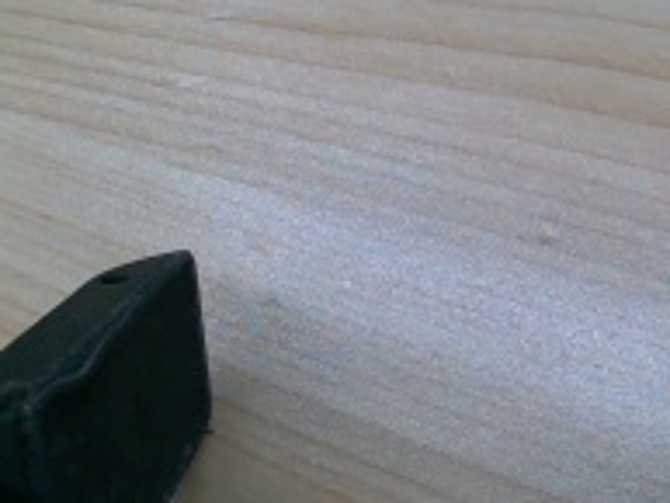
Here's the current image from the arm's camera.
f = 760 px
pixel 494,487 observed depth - 9 centimeters.
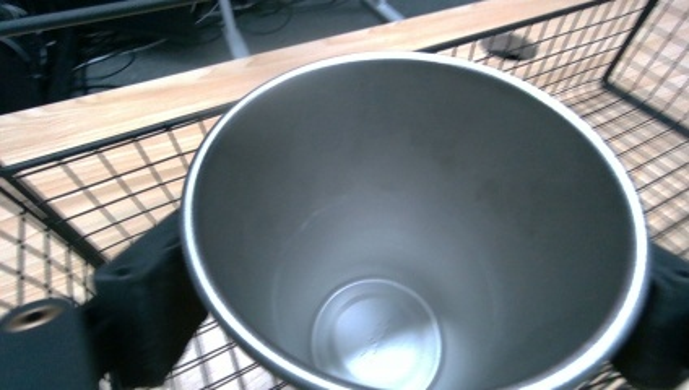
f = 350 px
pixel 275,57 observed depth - 31 centimeters.
